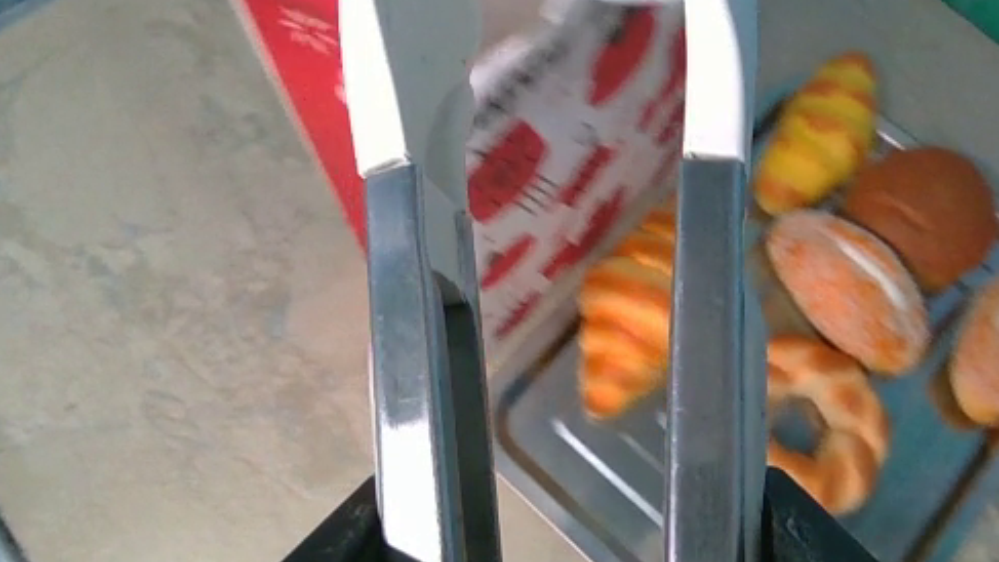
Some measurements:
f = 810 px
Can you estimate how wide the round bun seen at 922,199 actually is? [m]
approximately 0.09 m

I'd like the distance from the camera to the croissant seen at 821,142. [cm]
approximately 51 cm

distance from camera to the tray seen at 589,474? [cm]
approximately 46 cm

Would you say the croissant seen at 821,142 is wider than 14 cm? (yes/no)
no

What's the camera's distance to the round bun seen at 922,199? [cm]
approximately 49 cm

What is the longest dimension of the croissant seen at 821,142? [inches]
approximately 4 in

